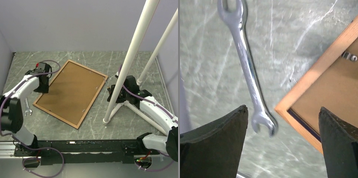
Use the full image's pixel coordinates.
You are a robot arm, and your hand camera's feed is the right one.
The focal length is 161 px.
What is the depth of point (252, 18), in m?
0.211
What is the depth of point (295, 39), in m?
0.200
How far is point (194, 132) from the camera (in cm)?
8.5
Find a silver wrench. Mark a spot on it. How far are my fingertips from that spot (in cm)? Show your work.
Where the fingertips would meet: at (283, 108), depth ≈ 14.9 cm
Silver wrench: at (246, 67), depth ≈ 24.0 cm
Ahead = object depth − fingertip depth = 24.0 − 14.9 = 9.1 cm
Right of the fingertips ≈ -6.0 cm
Down from the fingertips ≈ -5.2 cm
Straight-line distance = √(ahead² + right² + down²) = √(9.1² + (-6.0)² + (-5.2)²) = 12.1 cm
